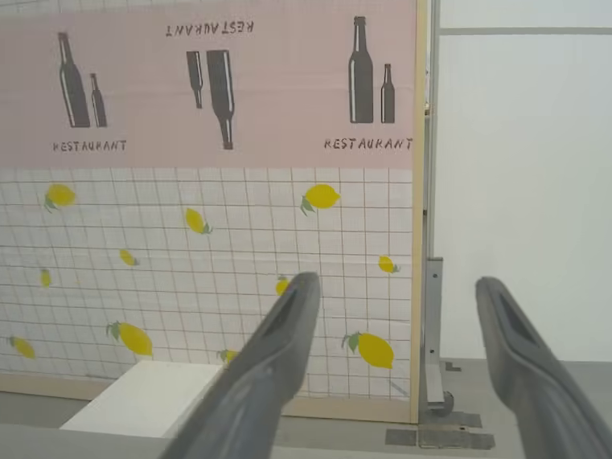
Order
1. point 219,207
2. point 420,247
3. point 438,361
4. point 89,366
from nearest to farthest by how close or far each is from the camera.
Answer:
1. point 420,247
2. point 219,207
3. point 438,361
4. point 89,366

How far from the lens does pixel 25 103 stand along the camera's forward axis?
918mm

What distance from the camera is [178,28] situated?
30.94 inches

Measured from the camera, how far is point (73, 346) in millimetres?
1068

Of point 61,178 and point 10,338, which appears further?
point 10,338

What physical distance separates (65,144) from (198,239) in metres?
0.330

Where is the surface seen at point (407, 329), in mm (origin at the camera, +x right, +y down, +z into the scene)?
(212, 210, 803)

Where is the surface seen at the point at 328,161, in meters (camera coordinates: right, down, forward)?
(0.046, -0.128, 0.767)

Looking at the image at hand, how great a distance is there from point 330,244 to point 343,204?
8.8 centimetres

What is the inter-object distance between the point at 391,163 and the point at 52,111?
693 millimetres

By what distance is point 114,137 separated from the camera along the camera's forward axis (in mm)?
881

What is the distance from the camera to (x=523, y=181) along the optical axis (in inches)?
32.44

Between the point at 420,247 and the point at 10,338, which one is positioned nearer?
the point at 420,247

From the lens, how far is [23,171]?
966mm

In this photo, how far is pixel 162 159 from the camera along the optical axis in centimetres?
86.6

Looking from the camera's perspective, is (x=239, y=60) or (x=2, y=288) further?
(x=2, y=288)

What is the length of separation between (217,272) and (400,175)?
1.453ft

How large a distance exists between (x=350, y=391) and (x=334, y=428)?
0.093m

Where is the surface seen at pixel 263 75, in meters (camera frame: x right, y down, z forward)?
(-0.073, -0.279, 0.764)

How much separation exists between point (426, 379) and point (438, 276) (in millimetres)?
261

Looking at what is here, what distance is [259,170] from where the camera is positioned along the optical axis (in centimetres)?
81.1

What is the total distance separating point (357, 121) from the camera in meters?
0.733

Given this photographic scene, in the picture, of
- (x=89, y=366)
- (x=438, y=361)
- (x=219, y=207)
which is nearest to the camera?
(x=219, y=207)
